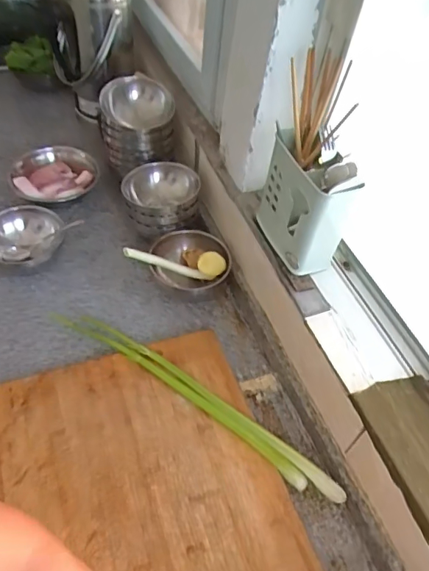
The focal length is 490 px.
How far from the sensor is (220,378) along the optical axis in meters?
0.773

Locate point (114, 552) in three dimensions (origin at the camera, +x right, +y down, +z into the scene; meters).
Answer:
(-0.123, 0.328, 0.592)

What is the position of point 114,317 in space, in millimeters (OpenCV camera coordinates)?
(-176, 57, 855)

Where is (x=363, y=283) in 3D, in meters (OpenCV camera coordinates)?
(0.222, -0.003, 0.733)

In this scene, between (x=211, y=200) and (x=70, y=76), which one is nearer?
(x=211, y=200)

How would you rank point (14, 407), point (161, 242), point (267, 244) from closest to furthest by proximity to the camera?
point (14, 407), point (267, 244), point (161, 242)

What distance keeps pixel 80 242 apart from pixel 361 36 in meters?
0.615

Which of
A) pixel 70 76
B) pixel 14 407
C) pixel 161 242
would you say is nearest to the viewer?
pixel 14 407

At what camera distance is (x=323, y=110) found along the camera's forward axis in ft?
2.226

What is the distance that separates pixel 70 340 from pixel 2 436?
189 millimetres

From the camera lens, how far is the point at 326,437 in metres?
0.695

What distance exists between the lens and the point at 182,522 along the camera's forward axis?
621 millimetres

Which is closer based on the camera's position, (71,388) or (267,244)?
(71,388)

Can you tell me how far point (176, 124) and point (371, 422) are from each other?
0.672 metres

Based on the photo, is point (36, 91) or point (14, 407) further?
point (36, 91)

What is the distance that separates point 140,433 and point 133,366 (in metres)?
0.110

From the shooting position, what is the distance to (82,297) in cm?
87.4

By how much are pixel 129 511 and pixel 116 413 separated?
0.137 metres

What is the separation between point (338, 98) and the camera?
0.659 metres

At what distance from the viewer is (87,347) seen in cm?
81.0

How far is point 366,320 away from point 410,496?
24.4 cm

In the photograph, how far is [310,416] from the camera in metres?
0.726

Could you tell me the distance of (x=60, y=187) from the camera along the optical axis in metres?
1.002
